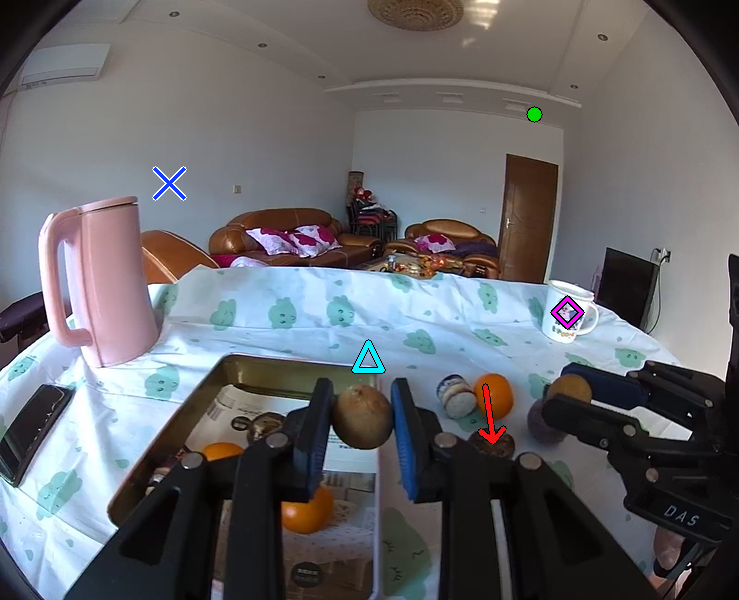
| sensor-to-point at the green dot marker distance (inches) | 111.4 |
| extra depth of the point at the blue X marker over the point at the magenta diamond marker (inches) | 56.6 |
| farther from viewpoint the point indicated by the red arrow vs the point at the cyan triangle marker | point at the cyan triangle marker |
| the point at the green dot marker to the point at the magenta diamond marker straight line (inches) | 176.4 |
